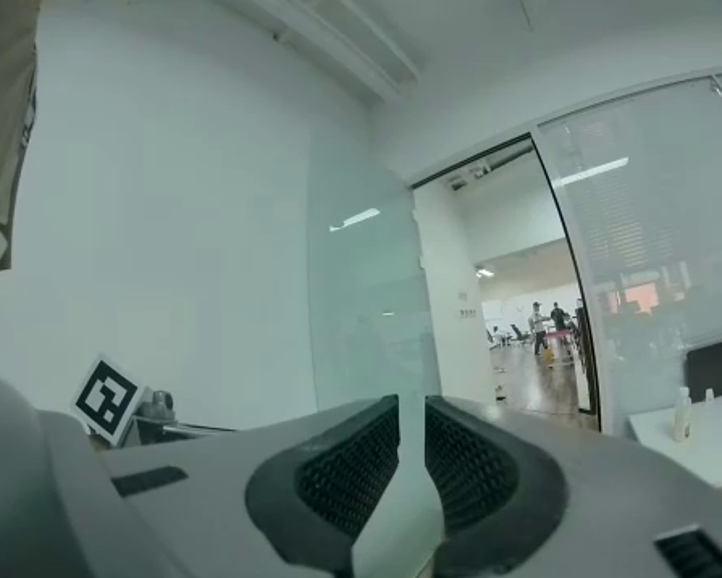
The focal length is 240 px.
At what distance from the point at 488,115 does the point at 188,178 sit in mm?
1633

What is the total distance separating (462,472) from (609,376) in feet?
4.157

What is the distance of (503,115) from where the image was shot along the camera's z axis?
110.8 cm

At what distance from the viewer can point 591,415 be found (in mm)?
1812

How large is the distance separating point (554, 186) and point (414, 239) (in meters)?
0.899

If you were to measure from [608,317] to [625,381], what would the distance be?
313 mm

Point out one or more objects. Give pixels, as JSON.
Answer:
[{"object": "door", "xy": [362, 294]}]

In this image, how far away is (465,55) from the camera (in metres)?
1.289

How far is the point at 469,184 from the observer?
305.2 cm

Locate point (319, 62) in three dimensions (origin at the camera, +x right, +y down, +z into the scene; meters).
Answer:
(-0.432, -1.855, 1.580)

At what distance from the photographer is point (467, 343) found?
244.0 centimetres

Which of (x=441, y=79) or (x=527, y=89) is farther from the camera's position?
(x=441, y=79)

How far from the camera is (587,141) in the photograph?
785 millimetres

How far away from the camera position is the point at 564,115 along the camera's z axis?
853mm

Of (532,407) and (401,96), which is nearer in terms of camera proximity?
(401,96)

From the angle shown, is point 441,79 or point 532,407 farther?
point 532,407

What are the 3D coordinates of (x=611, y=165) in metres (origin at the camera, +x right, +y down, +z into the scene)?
(1.184, -0.601, 0.710)

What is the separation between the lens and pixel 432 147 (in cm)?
146.8
